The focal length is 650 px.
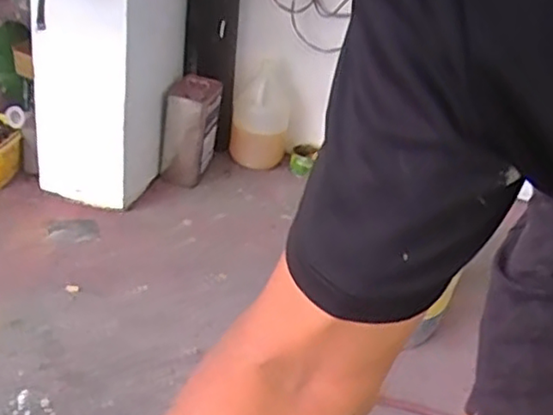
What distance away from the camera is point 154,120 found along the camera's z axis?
1827mm

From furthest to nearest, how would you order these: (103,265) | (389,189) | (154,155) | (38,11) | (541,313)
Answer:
(154,155) → (103,265) → (38,11) → (541,313) → (389,189)

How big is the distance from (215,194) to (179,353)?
23.93 inches

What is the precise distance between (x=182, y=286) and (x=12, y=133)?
651 mm

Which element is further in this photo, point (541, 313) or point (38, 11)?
point (38, 11)

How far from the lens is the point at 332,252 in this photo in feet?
0.86

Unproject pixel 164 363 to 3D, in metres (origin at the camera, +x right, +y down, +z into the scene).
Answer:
(-0.207, 0.287, 1.208)

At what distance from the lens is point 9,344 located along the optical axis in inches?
47.43

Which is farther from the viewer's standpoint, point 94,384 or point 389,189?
point 94,384

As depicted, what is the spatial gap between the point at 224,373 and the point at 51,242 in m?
1.28

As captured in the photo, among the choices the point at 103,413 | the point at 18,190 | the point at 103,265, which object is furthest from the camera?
the point at 18,190

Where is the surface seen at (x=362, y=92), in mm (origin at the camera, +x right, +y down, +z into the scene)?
(33, -44, 253)

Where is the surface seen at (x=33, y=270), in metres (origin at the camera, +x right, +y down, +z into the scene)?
(-0.516, 0.133, 1.394)

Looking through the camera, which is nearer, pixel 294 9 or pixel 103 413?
pixel 103 413

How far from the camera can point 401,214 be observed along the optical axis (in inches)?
9.57

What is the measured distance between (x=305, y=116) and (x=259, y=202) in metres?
0.38

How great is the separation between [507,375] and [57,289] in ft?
3.42

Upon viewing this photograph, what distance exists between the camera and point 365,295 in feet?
0.86

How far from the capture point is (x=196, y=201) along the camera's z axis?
170.8cm

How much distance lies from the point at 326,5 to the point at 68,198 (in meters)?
0.86

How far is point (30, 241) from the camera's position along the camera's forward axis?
1.50m

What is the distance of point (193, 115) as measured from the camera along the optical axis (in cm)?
169.1

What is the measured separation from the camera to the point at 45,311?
1.29 meters
